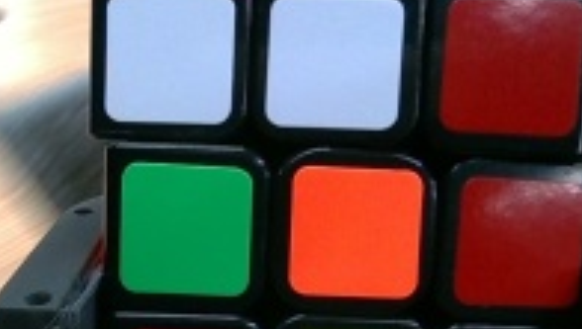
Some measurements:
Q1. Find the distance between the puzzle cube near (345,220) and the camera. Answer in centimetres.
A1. Roughly 8 cm.

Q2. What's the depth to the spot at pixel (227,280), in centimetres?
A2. Roughly 8 cm.

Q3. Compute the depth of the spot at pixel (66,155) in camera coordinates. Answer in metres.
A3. The camera is 0.15 m from the spot at pixel (66,155).

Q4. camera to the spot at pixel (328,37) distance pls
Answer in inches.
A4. Its depth is about 3 in.

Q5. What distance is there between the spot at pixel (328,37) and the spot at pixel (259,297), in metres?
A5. Roughly 0.03 m.

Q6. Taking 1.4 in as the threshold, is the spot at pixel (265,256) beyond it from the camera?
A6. Yes.

